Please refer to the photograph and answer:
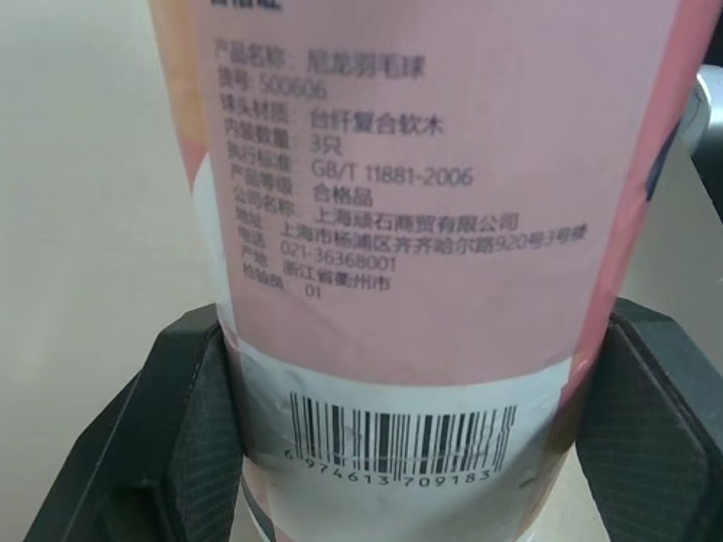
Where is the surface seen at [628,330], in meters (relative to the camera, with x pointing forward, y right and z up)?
(0.070, 0.033, -0.007)

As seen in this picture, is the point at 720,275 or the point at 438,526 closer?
the point at 438,526

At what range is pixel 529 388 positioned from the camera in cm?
6.3

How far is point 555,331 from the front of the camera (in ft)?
0.200

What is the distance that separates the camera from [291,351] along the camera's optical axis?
0.062m

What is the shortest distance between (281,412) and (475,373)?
0.024m

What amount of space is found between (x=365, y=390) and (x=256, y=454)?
2.5 centimetres

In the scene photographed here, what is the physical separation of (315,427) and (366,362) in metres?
0.012

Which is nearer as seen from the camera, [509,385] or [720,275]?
[509,385]

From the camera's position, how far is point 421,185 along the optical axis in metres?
0.053

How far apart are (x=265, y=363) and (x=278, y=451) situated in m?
0.014

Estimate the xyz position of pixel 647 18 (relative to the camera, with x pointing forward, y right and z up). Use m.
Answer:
(0.052, 0.026, 0.023)

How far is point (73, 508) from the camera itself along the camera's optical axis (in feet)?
0.178

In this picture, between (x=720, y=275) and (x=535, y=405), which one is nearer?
(x=535, y=405)

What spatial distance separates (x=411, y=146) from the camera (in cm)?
5.3

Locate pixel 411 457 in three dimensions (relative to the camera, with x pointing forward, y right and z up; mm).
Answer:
(65, 6, -22)

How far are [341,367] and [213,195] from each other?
0.90 inches

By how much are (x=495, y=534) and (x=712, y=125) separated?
13.60 inches

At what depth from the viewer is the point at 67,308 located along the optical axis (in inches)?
4.94

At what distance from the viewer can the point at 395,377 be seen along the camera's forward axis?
2.36 inches

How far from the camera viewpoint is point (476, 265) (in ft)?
0.184
